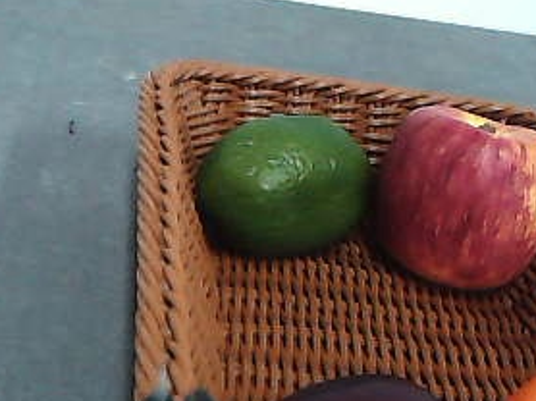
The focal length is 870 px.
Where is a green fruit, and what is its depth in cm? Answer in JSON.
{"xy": [282, 182], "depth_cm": 33.7}
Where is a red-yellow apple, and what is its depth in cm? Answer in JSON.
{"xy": [471, 186], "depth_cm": 33.3}
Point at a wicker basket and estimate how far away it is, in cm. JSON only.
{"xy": [240, 326], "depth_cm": 32.7}
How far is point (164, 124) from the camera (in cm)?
34.2
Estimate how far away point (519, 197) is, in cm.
33.4
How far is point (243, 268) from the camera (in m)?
0.36
